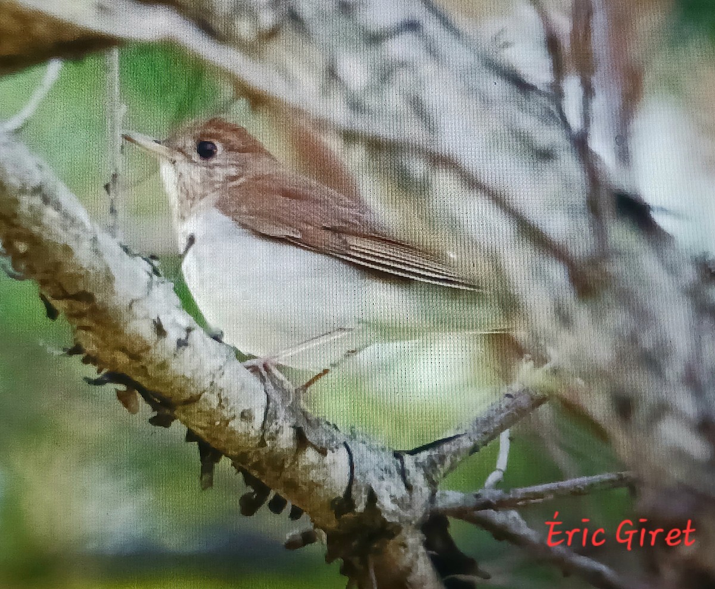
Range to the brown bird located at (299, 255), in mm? 324
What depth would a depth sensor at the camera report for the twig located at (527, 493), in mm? 317
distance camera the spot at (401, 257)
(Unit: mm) 325
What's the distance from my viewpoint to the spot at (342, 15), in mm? 340
